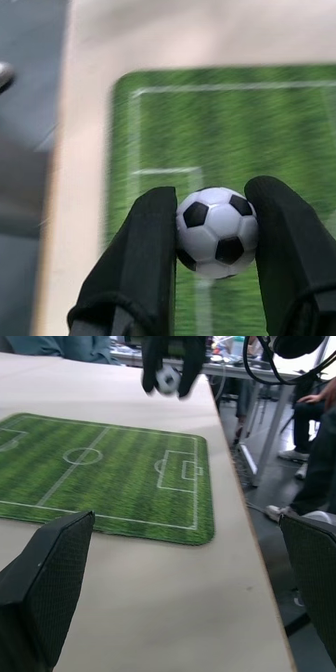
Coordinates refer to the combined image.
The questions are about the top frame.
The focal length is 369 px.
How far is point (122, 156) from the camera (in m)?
0.187
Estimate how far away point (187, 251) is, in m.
0.085
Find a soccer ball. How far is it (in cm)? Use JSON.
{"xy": [216, 231], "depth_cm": 8.3}
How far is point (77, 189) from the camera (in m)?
0.181
